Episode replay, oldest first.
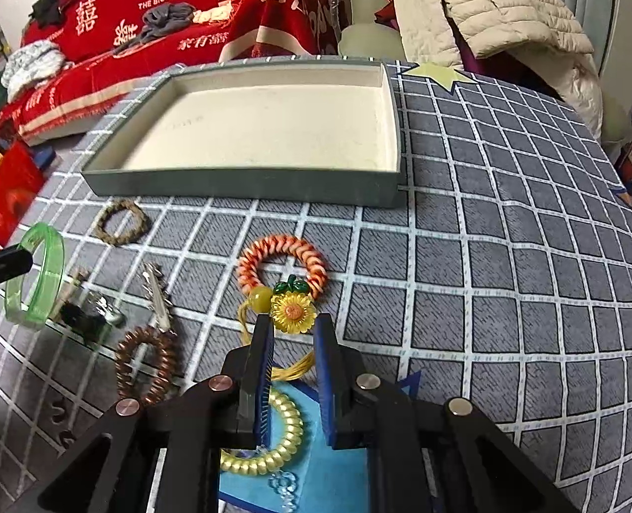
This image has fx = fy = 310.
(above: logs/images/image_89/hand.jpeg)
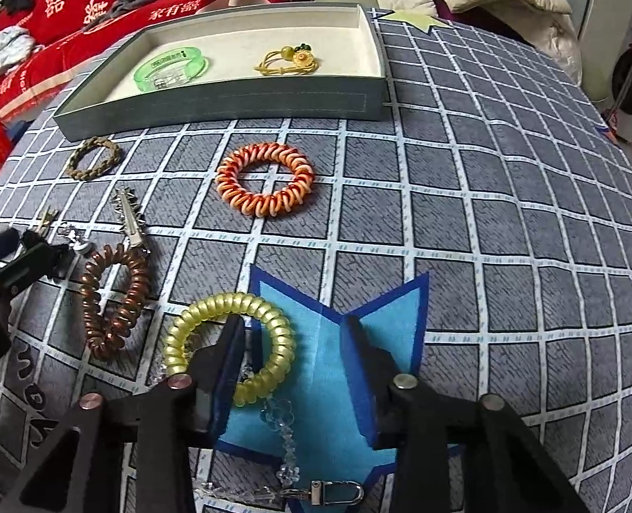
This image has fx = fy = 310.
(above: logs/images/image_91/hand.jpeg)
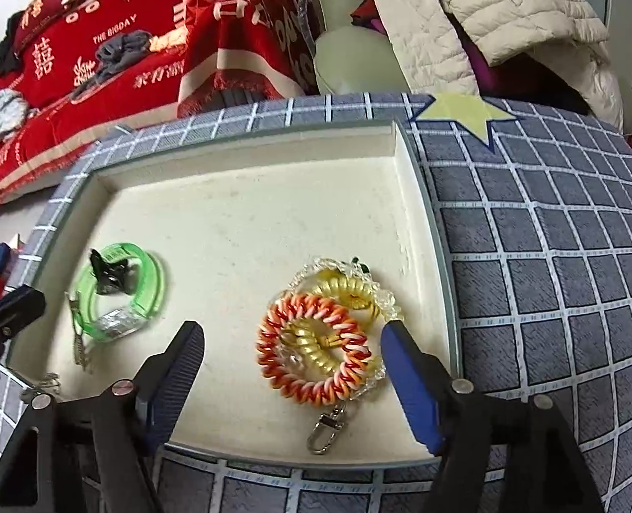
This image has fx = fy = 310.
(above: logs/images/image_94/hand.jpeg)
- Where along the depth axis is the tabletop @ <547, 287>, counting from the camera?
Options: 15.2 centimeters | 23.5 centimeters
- 15.2 centimeters
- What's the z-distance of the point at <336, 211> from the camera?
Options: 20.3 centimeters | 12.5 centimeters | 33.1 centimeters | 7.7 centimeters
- 20.3 centimeters
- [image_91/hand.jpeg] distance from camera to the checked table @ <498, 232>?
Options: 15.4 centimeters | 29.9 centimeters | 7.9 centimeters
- 15.4 centimeters
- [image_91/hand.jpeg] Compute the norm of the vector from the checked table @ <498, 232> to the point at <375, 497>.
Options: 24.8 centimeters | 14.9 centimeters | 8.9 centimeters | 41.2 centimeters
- 14.9 centimeters
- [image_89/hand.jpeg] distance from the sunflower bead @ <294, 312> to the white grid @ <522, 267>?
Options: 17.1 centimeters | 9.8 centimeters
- 17.1 centimeters
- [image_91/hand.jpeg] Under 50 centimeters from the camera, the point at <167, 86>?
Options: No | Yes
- Yes
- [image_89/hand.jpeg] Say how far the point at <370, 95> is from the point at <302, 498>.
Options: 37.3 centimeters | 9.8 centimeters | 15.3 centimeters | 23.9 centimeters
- 37.3 centimeters
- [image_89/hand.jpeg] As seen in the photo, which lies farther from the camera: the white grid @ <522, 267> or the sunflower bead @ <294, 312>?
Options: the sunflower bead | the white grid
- the white grid
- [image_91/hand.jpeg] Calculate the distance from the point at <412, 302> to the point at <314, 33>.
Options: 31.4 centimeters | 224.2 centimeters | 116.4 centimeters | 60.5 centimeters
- 31.4 centimeters
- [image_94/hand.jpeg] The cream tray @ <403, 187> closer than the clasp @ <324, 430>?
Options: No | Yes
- No
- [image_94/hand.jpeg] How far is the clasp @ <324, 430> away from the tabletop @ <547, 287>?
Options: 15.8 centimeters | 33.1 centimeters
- 15.8 centimeters
